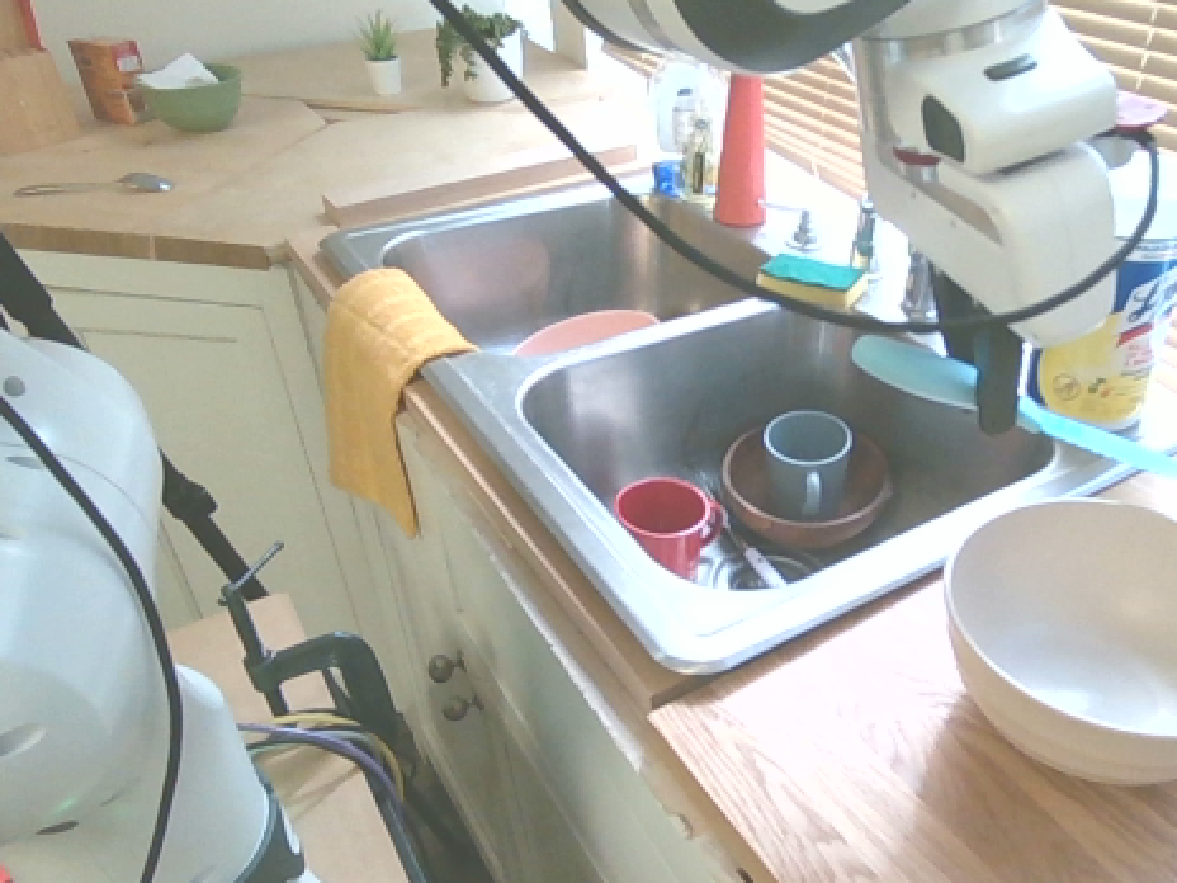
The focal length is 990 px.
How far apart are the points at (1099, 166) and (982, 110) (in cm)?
5.2
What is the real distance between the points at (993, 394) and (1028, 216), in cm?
14.5
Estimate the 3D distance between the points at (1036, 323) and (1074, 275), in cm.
2.4
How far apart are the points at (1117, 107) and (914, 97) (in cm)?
7.9
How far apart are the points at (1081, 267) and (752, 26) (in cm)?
16.1
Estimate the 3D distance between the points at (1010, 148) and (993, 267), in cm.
6.7
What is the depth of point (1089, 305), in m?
0.410
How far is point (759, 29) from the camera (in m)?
0.350
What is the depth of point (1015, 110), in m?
0.379
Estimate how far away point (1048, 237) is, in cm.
39.3
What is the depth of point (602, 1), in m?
0.417
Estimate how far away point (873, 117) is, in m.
0.444
